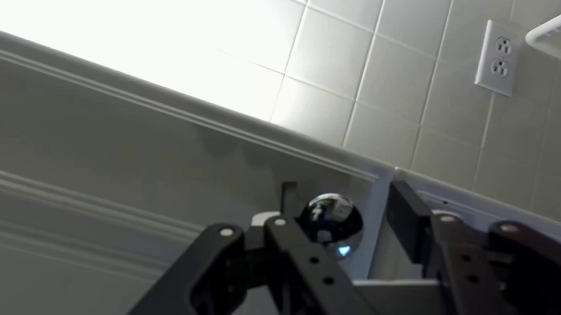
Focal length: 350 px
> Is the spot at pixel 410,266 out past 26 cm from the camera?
no
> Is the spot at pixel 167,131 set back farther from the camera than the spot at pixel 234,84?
no
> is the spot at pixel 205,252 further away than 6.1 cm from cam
yes
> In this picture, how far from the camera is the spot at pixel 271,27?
49.1 cm
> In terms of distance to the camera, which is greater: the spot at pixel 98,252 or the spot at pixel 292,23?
the spot at pixel 292,23
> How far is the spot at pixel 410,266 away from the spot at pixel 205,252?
12.4 cm
